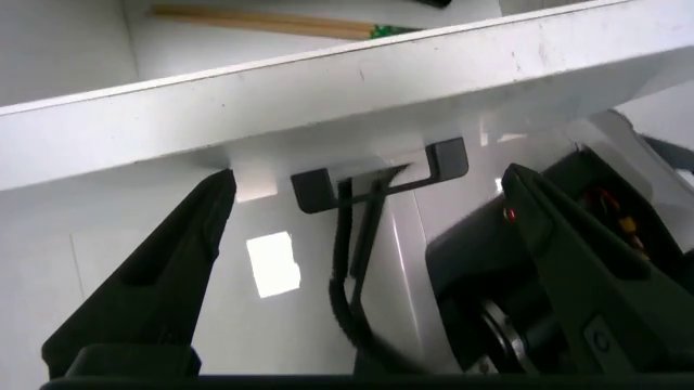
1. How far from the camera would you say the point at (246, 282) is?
Around 654mm.
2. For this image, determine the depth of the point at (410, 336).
Around 442mm.
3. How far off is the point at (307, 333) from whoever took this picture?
Around 649mm.
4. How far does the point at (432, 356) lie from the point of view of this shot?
Around 449mm.
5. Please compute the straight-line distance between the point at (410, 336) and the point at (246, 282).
Around 336mm.
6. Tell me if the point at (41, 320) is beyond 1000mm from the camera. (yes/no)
No.
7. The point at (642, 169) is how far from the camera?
Around 508mm.
